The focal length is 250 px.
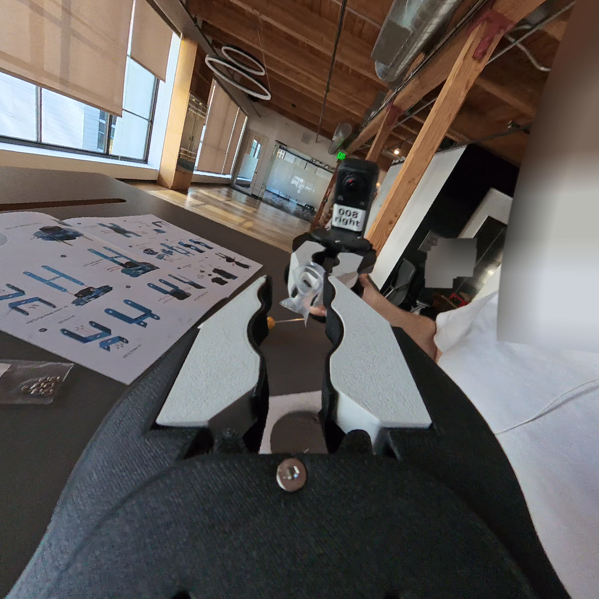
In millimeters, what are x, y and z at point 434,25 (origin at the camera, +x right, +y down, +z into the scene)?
(1093, -2228, 2041)

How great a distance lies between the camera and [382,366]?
0.257 feet

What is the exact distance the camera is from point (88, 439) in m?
0.167

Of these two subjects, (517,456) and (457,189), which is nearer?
(517,456)

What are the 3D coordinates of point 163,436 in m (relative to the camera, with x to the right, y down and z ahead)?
(-0.033, 0.033, 0.061)

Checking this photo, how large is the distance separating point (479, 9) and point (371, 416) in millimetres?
3321

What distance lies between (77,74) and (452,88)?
452.3 cm

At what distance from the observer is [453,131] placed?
418.5cm

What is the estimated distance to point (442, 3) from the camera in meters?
1.816

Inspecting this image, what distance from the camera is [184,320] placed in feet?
0.989

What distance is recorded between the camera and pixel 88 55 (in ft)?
10.946

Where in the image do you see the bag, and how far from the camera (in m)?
(304, 287), 0.189 m

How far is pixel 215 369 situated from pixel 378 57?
12.403 ft

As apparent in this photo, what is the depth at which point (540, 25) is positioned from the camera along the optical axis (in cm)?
182.3

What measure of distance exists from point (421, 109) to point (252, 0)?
288.4cm

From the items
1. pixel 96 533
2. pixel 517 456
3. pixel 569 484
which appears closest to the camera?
pixel 96 533

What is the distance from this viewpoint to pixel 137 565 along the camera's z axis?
40mm

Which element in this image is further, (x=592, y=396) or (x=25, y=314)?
(x=25, y=314)
